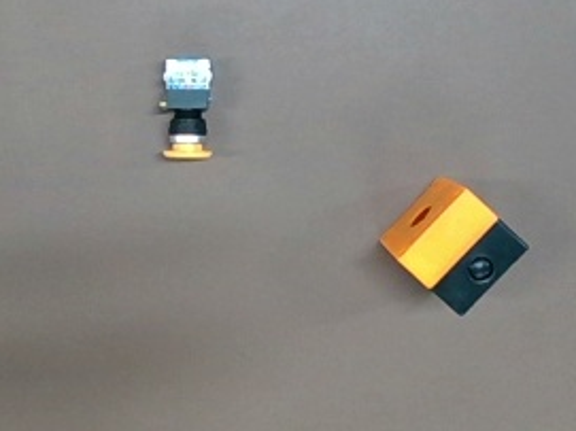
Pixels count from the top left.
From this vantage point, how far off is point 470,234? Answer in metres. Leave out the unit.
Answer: 0.602
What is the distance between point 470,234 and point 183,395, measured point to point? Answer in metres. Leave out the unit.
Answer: 0.268
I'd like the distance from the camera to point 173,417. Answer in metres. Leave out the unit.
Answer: 0.684
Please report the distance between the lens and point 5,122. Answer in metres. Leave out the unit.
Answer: 0.631
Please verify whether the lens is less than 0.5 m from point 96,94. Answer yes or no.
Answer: no
